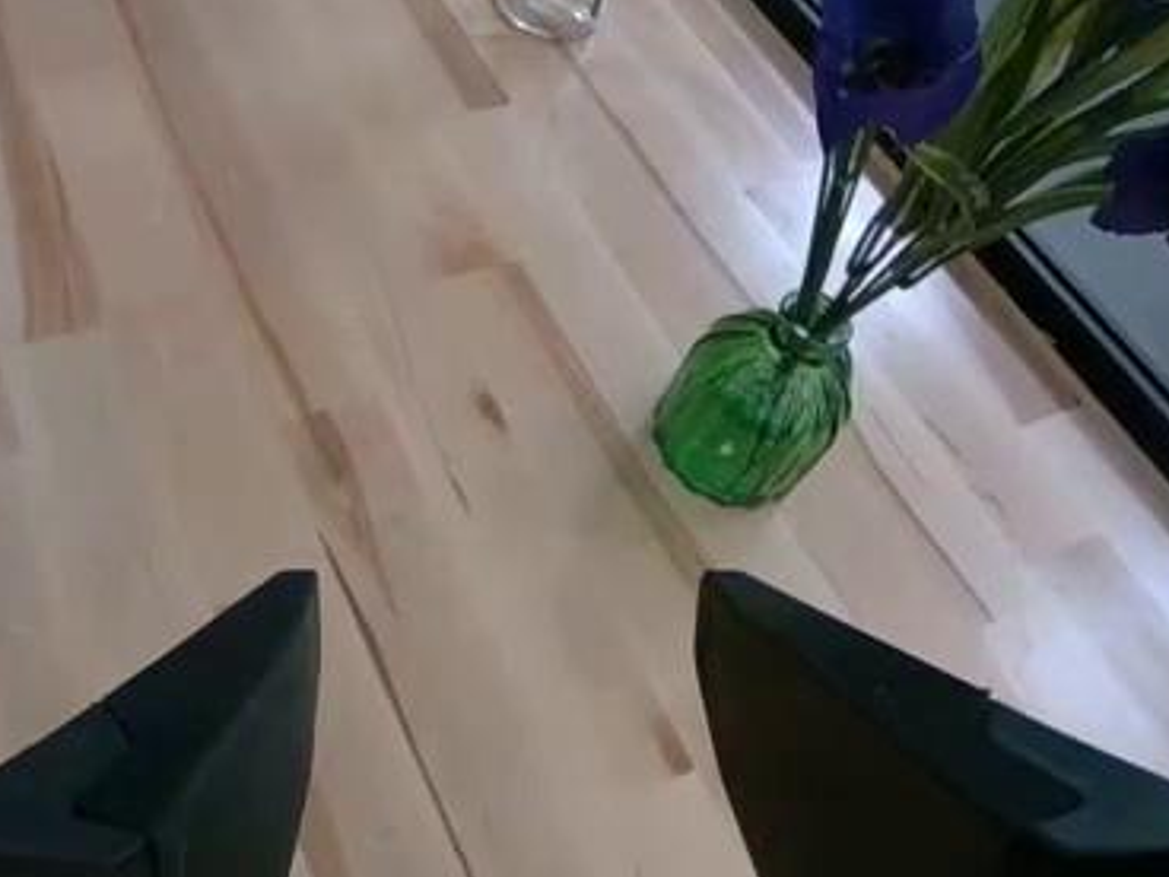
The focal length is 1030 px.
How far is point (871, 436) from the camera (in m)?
0.439
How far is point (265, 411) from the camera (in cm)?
39.7
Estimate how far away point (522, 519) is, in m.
0.389
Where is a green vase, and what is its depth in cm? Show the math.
Pixel: (754, 405)
Opposite edges: (684, 359), (830, 442)
Size in the image = √((830 - 684)² + (442 - 359)²) = 168 px
Physical size ≈ 6.1 cm
Distance = focal length × physical size / size in the image = 1030 × 6.1 / 168 = 37.4 cm
